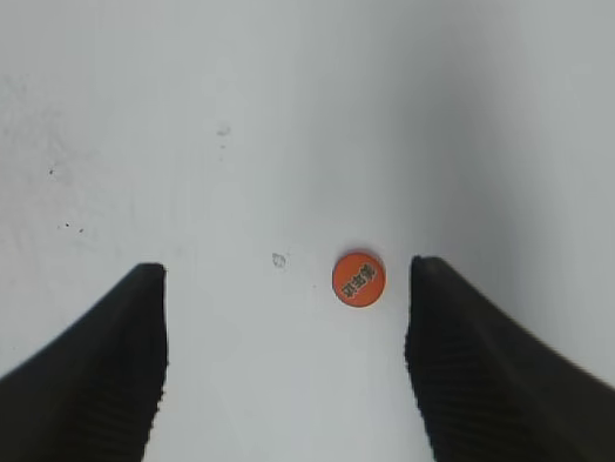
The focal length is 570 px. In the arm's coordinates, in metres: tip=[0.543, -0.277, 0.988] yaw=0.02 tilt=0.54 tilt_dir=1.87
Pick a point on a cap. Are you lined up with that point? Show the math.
Cap: at (358, 280)
Going straight down, the gripper lands at: (338, 262)
Gap right in the image ≈ 0.011 m
Gap up in the image ≈ -0.009 m
Image right, in the arm's axes = (cos(yaw), sin(yaw)) = (cos(0.02), sin(0.02)) = (1.000, 0.020)
Image up, in the arm's axes = (-sin(yaw), cos(yaw)) = (-0.020, 1.000)
Move = gap right · image right + gap up · image up = 0.011 · (1.000, 0.020) + (-0.009) · (-0.020, 1.000) = (0.011, -0.009) m
New position = tip + move = (0.543, -0.277) + (0.011, -0.009) = (0.554, -0.286) m
Distance to move = √(0.011² + (-0.009)²) = 0.014 m
Lined up (within 0.02 m)? 0.014 < 0.02, so yes
